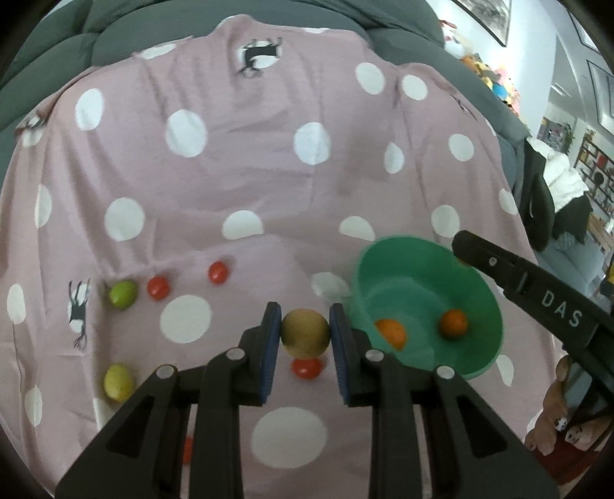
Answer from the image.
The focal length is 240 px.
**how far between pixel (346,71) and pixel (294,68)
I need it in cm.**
9.4

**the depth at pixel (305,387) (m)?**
0.210

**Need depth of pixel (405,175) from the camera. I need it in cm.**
45.5

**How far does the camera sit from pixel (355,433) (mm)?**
165

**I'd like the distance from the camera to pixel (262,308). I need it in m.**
0.280

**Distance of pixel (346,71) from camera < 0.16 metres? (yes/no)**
No

